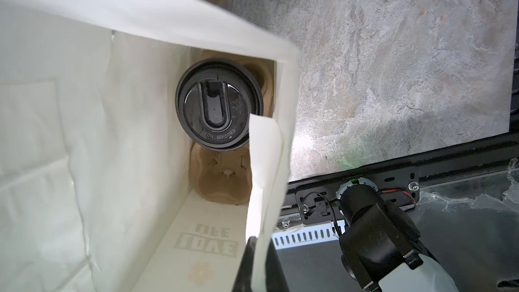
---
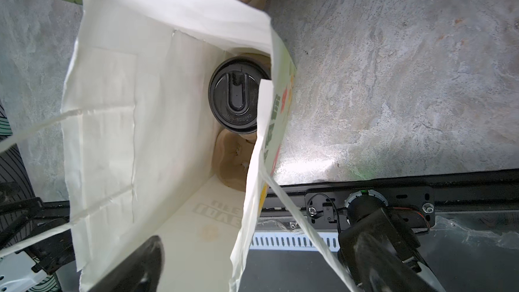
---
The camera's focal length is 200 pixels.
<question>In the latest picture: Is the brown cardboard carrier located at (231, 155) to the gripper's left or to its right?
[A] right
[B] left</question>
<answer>B</answer>
